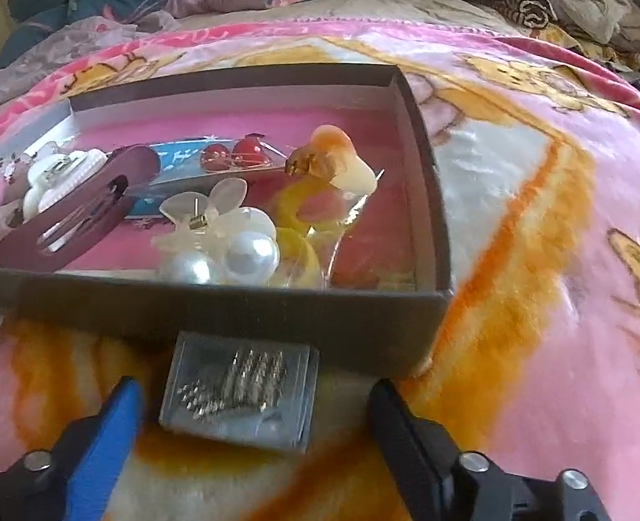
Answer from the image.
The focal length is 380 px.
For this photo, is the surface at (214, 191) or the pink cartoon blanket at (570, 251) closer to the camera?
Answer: surface at (214, 191)
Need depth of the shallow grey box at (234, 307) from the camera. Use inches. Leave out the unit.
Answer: 4
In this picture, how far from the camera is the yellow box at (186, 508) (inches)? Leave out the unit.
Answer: Not found
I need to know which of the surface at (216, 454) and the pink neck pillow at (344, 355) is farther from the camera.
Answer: Pink neck pillow not found
